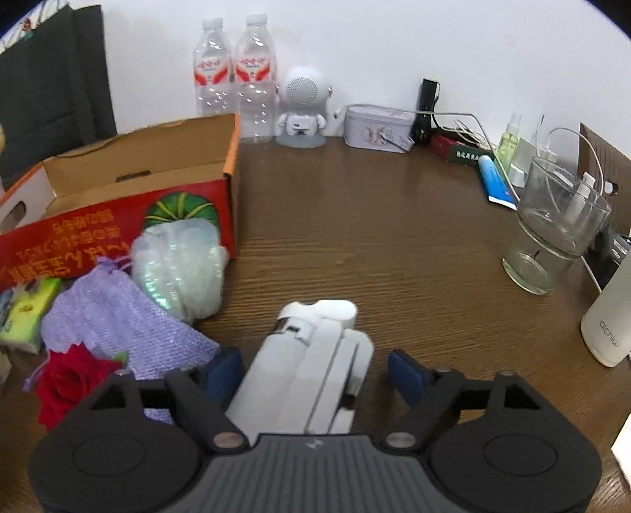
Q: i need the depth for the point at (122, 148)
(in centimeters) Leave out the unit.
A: 30.6
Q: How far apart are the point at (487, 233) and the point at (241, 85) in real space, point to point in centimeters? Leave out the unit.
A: 39.4
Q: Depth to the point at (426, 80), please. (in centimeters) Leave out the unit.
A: 40.3
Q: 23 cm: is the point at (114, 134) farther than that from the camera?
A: Yes.
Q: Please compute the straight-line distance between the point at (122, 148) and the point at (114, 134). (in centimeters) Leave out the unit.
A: 16.4
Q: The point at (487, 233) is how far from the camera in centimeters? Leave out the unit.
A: 28.0
